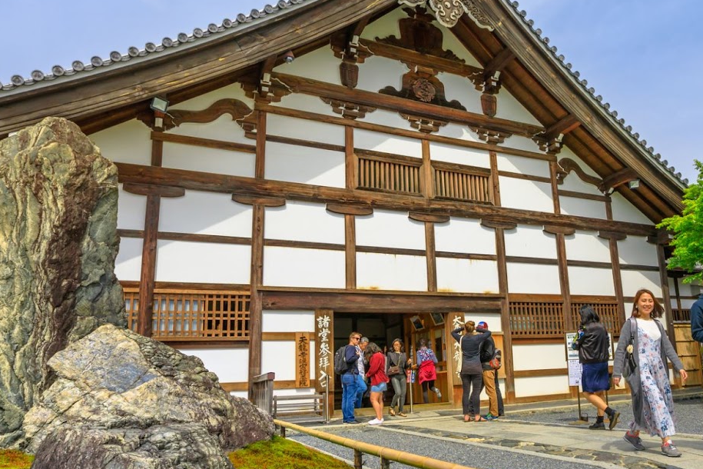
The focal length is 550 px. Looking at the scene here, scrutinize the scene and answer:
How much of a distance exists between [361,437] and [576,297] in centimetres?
708

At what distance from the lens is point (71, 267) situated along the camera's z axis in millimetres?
5355

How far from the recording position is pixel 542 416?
9.04 metres

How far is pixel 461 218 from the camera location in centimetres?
1169

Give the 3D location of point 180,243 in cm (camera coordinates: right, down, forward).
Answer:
(-278, 17, 995)

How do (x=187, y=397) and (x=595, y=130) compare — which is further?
(x=595, y=130)

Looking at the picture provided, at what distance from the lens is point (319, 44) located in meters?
11.8

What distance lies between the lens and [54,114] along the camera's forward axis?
891 cm

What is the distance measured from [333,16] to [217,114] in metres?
2.84

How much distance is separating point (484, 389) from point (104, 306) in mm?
8463

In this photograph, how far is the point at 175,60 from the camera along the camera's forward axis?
9652mm

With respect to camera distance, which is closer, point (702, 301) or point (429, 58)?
point (702, 301)

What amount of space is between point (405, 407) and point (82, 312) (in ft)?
28.9

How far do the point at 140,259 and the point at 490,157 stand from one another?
749 cm

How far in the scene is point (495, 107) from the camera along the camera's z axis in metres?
12.8

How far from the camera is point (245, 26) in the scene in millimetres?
9923

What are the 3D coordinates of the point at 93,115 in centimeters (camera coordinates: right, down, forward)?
(-388, -182, 946)

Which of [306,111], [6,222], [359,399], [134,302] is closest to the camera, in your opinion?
[6,222]

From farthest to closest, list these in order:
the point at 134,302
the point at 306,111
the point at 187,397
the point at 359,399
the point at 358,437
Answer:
the point at 359,399 → the point at 306,111 → the point at 134,302 → the point at 358,437 → the point at 187,397

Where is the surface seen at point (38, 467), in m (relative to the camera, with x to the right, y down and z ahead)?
(-1.47, 1.13, 2.92)

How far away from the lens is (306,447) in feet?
17.3

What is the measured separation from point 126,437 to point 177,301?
6987 millimetres

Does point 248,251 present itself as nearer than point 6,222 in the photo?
No
